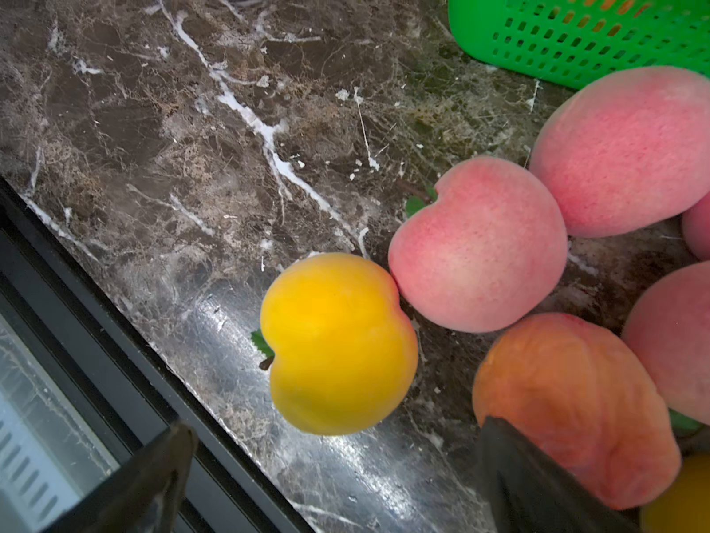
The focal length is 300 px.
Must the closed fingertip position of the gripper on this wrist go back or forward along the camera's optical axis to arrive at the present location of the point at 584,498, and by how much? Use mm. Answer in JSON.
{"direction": "back", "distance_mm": 29}

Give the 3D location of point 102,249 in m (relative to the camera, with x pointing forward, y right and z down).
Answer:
(0.216, -0.193, -0.012)

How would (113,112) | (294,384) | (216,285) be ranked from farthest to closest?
1. (113,112)
2. (216,285)
3. (294,384)

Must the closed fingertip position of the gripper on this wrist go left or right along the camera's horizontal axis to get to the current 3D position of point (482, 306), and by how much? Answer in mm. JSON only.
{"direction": "right", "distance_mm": 59}

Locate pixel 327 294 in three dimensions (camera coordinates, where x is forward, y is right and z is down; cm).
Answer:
(13.0, -1.2, 1.1)

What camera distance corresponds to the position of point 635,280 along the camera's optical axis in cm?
19.1

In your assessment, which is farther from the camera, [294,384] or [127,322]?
[127,322]

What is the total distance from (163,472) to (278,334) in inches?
2.38

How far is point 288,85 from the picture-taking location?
0.22 m

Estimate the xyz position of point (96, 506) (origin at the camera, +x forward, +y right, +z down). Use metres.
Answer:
(0.059, -0.054, 0.046)

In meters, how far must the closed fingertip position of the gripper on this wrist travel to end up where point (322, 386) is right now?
0.03

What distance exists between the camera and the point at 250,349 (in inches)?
7.83

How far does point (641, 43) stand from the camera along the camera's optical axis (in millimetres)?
154

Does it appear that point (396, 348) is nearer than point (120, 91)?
Yes

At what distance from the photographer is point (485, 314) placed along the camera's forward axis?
0.14 meters

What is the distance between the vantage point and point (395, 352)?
0.13 m

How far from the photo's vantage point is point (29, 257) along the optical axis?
0.22 m

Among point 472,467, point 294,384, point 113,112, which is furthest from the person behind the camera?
point 113,112

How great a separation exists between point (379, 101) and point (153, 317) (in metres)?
0.22

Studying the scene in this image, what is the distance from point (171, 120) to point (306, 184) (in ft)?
0.40

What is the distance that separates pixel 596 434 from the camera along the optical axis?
0.12 metres

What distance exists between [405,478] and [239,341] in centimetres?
13.2

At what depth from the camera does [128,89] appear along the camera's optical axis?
233 millimetres

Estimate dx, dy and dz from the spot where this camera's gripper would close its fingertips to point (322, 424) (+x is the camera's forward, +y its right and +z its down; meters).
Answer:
(0.032, -0.009, 0.013)

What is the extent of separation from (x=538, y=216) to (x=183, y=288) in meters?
0.22

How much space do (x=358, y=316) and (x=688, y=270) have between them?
15.6 centimetres

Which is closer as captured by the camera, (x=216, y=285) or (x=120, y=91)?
(x=216, y=285)
